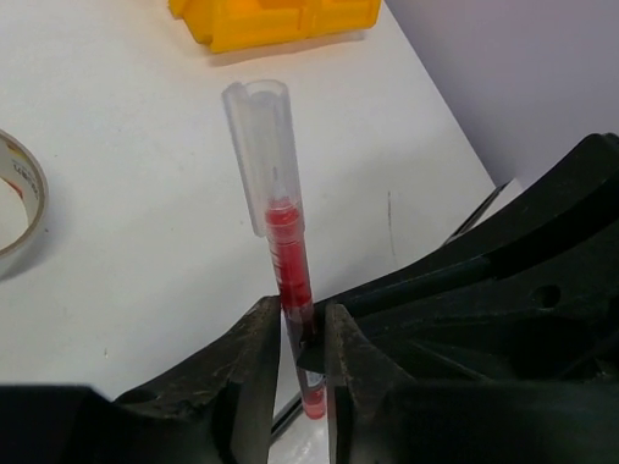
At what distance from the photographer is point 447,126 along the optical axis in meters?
0.643

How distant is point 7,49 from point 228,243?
0.650ft

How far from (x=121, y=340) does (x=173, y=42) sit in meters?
0.256

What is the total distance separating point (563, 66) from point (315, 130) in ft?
1.116

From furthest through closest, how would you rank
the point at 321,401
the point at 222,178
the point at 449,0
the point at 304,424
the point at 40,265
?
the point at 449,0 > the point at 222,178 > the point at 304,424 > the point at 40,265 > the point at 321,401

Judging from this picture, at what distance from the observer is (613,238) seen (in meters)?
0.133

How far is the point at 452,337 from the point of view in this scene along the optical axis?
15.1 cm

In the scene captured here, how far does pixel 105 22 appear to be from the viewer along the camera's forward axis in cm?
38.5

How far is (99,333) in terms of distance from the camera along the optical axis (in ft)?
0.984

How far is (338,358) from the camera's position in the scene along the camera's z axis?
0.099m

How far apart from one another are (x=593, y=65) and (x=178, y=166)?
503 millimetres

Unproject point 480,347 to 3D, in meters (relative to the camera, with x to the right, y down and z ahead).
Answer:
(0.056, 0.038, 0.153)

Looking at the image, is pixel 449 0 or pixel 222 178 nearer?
pixel 222 178

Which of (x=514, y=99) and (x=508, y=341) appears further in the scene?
(x=514, y=99)

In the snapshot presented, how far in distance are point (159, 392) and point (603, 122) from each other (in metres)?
0.662

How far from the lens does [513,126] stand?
658mm

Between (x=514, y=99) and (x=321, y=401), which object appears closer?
(x=321, y=401)

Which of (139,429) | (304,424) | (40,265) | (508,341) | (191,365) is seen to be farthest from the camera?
(304,424)

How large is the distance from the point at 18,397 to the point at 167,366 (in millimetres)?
303

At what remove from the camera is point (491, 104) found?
664mm

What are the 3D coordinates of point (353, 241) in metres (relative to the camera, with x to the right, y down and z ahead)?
(0.043, 0.009, 0.463)

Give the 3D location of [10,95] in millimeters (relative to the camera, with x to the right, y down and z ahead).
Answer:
(-196, -89, 321)

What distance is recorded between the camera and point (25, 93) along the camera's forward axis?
327 mm
